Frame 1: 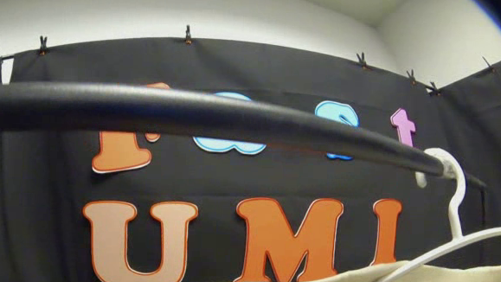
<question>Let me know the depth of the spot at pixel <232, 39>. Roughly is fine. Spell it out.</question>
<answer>One hundred nine centimetres</answer>
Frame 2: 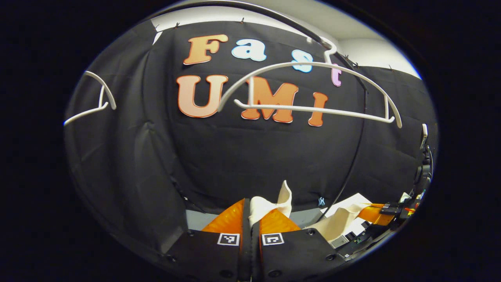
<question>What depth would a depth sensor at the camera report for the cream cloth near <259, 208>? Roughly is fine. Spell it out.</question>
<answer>Eleven centimetres</answer>
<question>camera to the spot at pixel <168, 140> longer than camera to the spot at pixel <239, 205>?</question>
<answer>Yes</answer>
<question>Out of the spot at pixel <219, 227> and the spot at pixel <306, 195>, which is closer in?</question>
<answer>The spot at pixel <219, 227></answer>
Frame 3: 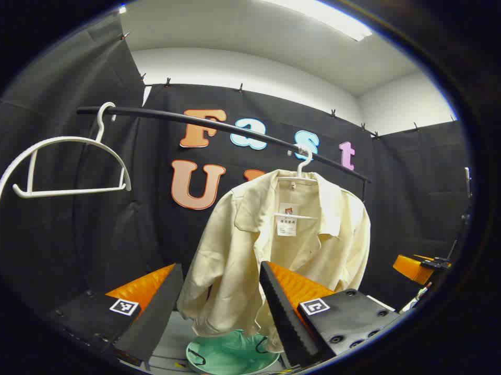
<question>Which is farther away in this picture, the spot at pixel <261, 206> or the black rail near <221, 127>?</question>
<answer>The spot at pixel <261, 206></answer>
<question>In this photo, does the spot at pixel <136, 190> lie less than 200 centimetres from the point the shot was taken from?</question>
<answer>Yes</answer>
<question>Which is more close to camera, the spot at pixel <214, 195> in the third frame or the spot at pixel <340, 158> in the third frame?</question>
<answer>The spot at pixel <214, 195> in the third frame</answer>
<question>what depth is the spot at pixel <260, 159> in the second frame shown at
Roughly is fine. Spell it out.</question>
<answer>Eighty-four centimetres</answer>
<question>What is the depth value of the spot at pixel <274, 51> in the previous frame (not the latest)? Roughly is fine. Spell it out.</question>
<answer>Sixty centimetres</answer>
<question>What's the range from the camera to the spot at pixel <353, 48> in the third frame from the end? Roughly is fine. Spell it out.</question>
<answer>One hundred twenty-five centimetres</answer>
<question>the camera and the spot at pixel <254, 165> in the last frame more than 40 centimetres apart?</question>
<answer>Yes</answer>
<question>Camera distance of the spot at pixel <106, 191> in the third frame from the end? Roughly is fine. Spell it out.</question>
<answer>Sixty-six centimetres</answer>
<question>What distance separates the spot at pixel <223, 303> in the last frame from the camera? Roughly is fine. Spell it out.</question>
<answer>Thirty-four centimetres</answer>
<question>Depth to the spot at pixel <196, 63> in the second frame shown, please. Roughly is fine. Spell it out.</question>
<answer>Fifty-six centimetres</answer>
